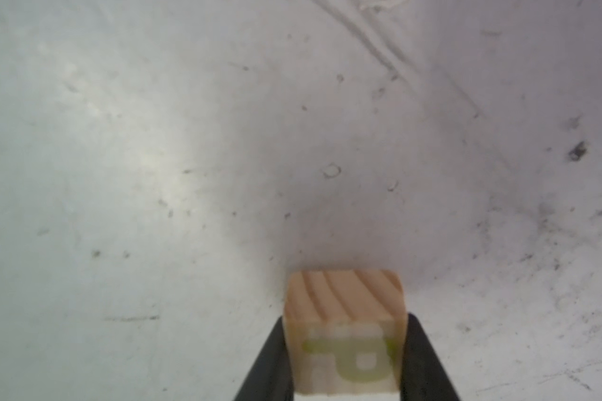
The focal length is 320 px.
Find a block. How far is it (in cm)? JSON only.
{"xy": [345, 312], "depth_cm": 7.7}
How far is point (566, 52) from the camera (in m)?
0.077
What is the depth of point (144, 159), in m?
0.068
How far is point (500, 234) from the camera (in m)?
0.102
